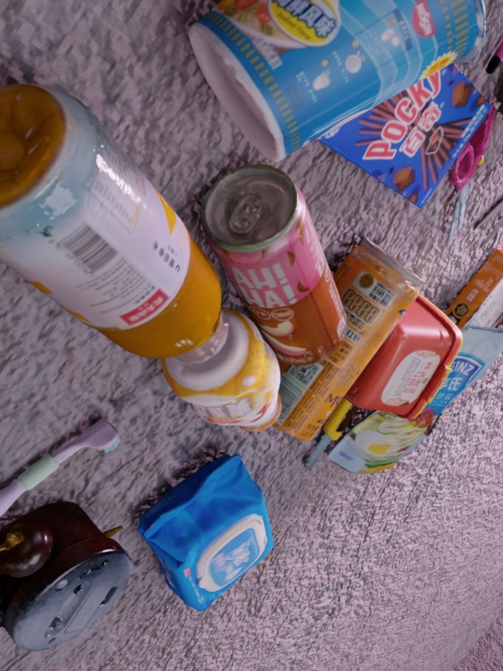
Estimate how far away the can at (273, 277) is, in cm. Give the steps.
Opposite edges: (228, 171), (332, 353)
True size ≈ 12.6 cm
Size in the image = √((332 − 228)² + (353 − 171)²) = 210 px
Focal length ≈ 850 px
Distance = focal length × true size ÷ size in the image = 850 × 12.6 ÷ 210 = 51.0 cm
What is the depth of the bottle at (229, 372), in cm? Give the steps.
Opposite edges: (162, 360), (278, 415)
True size ≈ 8.1 cm
Size in the image = √((278 − 162)² + (415 − 360)²) = 128 px
Distance = focal length × true size ÷ size in the image = 850 × 8.1 ÷ 128 = 53.8 cm
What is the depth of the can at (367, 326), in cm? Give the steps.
Opposite edges: (395, 260), (275, 427)
True size ≈ 14.9 cm
Size in the image = √((395 − 275)² + (427 − 260)²) = 206 px
Distance = focal length × true size ÷ size in the image = 850 × 14.9 ÷ 206 = 61.5 cm
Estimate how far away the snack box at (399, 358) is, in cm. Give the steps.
Opposite edges: (433, 304), (357, 408)
True size ≈ 10.2 cm
Size in the image = √((433 − 357)² + (408 − 304)²) = 129 px
Distance = focal length × true size ÷ size in the image = 850 × 10.2 ÷ 129 = 67.2 cm
